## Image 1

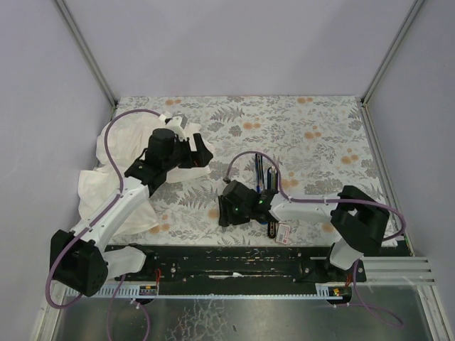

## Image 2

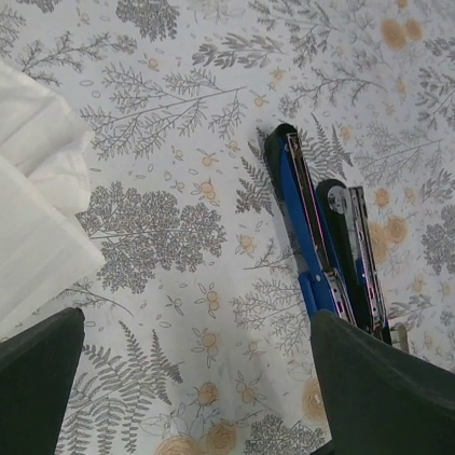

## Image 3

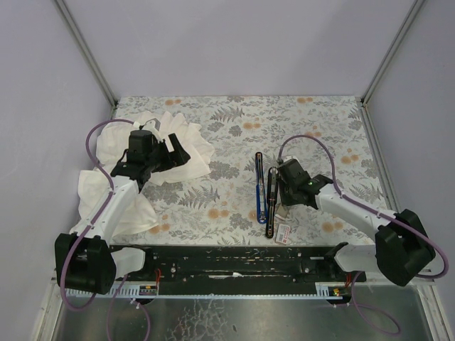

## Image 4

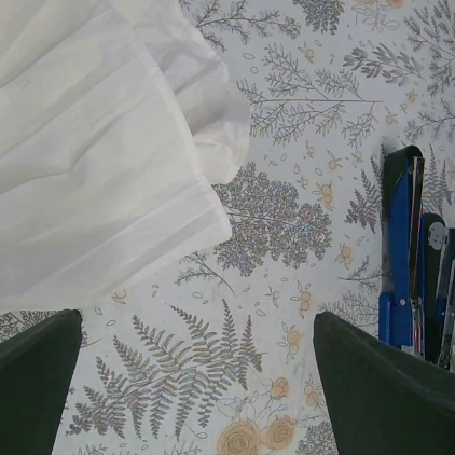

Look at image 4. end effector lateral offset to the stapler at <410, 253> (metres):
0.19 to the right
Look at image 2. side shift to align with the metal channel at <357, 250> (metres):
0.15 to the right
